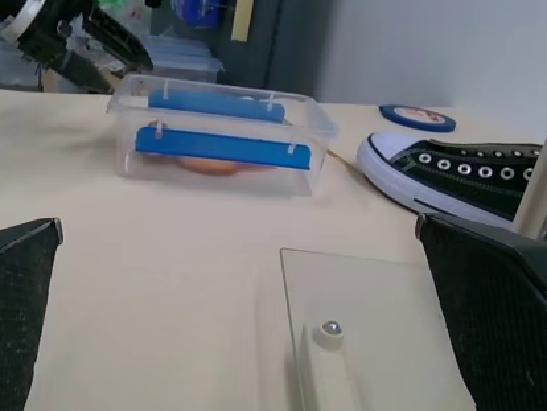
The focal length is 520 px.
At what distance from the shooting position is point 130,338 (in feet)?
0.884

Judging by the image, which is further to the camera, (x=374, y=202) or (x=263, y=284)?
(x=374, y=202)

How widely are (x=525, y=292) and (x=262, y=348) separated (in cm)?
22.1

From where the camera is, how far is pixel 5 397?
0.232 ft

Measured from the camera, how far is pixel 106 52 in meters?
0.467

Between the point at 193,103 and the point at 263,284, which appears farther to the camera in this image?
the point at 193,103

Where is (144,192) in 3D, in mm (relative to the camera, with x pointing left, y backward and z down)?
(109, -430, -11)

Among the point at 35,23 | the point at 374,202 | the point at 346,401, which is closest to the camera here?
the point at 346,401

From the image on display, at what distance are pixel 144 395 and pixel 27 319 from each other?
0.172 metres

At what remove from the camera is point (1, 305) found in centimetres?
7.1

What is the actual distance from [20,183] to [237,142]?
0.589 feet

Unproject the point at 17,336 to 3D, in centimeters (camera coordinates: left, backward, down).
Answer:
(3.9, -7.6, 2.0)

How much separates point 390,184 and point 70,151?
30.1 centimetres

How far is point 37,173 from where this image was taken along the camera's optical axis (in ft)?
1.384

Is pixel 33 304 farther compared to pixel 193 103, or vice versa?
pixel 193 103

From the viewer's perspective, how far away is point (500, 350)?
0.255ft

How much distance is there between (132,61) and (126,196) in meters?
0.144

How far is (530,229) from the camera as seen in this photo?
326 millimetres

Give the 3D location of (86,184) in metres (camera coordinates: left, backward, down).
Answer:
(0.157, -0.423, -0.018)

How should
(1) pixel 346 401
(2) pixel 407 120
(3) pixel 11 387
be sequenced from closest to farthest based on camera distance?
(3) pixel 11 387, (1) pixel 346 401, (2) pixel 407 120

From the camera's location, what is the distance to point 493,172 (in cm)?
48.7

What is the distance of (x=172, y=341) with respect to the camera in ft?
0.895

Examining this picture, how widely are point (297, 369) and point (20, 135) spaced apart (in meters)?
0.368
